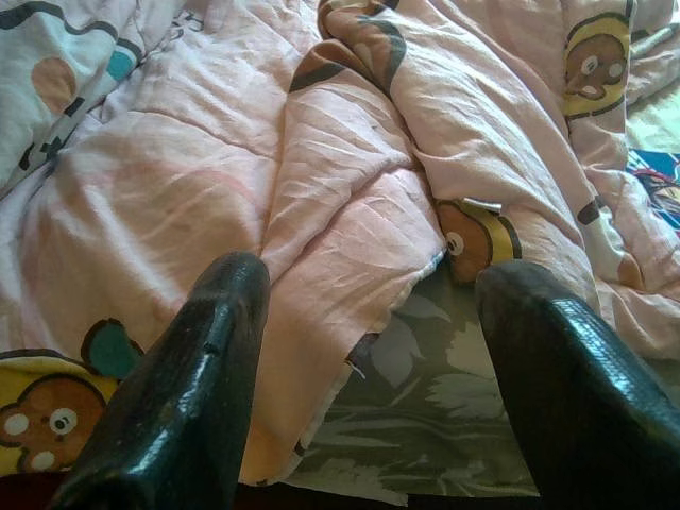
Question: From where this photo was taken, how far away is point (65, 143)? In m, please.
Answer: Approximately 0.287 m

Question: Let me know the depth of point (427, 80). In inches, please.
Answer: Approximately 10.7 in

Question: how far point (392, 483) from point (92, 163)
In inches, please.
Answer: Approximately 14.1 in

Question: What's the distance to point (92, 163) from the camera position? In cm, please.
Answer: Approximately 26.3 cm

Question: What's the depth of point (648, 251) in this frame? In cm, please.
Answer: Approximately 27.3 cm

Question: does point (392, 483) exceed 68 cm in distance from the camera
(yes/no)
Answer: No

